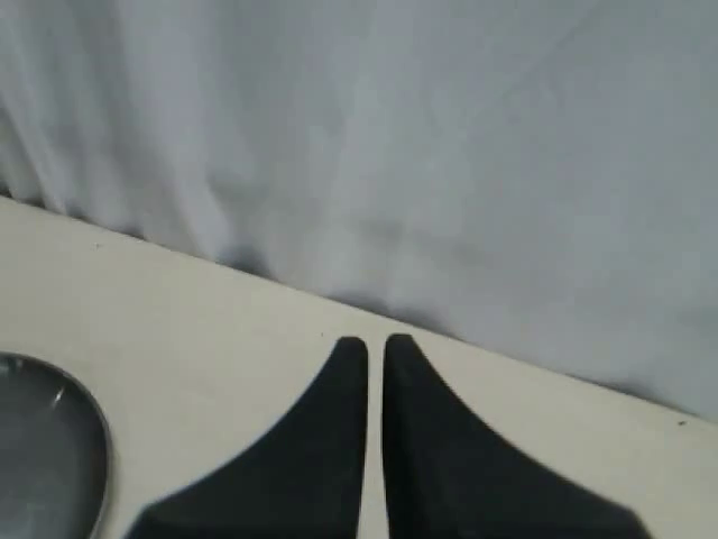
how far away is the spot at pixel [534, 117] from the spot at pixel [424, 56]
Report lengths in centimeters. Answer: The direct distance between the spot at pixel [424, 56] and the spot at pixel [534, 117] works out to 8.9 centimeters.
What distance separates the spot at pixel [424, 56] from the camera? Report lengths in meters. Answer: The distance from the camera to the spot at pixel [424, 56] is 0.390 meters.
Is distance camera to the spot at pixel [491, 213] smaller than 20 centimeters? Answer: No
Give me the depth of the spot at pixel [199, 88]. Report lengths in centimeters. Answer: The estimated depth of the spot at pixel [199, 88] from the camera is 47.2 centimeters.
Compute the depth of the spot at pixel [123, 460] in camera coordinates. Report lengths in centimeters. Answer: The spot at pixel [123, 460] sits 45.9 centimeters from the camera.
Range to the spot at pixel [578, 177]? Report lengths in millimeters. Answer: From where the picture was taken, the spot at pixel [578, 177] is about 415 millimeters away.
